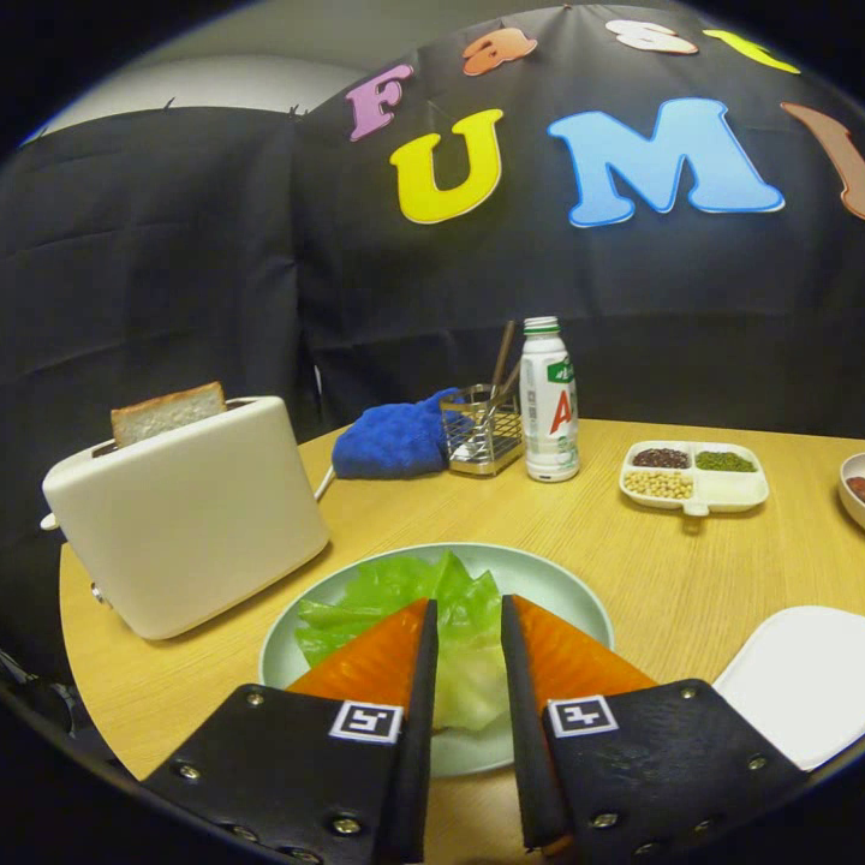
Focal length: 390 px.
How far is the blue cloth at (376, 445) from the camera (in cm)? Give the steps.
True size ≈ 15.6 cm
Edge pixels: (331, 457), (441, 430)
Size in pixels = √((441 - 331)² + (457 - 430)²) = 113 px
Depth = focal length · true size / size in pixels = 390 · 15.6 / 113 = 53.8 cm
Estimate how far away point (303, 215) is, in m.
0.901
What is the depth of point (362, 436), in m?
0.523
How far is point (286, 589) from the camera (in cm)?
28.8
